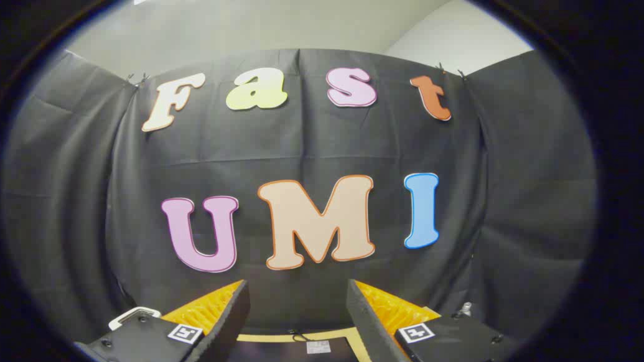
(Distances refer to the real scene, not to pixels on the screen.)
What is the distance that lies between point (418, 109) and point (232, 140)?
771 mm

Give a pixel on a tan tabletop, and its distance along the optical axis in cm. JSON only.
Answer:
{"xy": [275, 337], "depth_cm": 48.4}

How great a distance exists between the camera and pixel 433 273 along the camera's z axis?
2.171ft

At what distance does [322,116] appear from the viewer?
68.8 cm

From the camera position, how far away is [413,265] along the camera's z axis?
2.138 feet

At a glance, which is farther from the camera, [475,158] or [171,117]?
[475,158]

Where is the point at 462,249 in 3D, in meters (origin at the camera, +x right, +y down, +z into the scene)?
(0.656, 0.331, 0.720)

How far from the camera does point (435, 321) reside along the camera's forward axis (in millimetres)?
60

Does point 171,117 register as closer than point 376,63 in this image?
Yes

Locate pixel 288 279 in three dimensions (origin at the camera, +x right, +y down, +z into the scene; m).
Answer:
(-0.101, 0.352, 0.562)

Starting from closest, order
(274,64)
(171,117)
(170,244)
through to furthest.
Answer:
(170,244) < (171,117) < (274,64)

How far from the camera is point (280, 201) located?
593mm

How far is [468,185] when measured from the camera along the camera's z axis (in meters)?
0.746

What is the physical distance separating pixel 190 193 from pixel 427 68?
4.437ft

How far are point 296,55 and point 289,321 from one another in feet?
3.977

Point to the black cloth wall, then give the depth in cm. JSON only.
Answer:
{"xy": [300, 156], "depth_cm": 63.8}

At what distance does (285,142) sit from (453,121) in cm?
82.7

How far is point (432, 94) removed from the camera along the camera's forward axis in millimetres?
831

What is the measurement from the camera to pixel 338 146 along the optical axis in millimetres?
672
